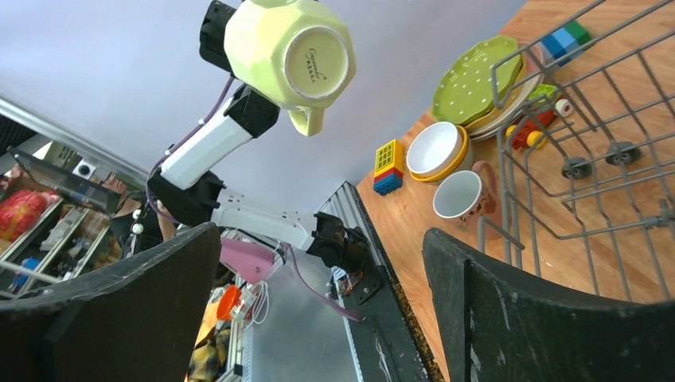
Query: so where's the mug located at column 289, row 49 relative to the camera? x, y, z please, in cm, axes x right, y down, z forward.
Result: [-2.8, -8.7, 21.2]
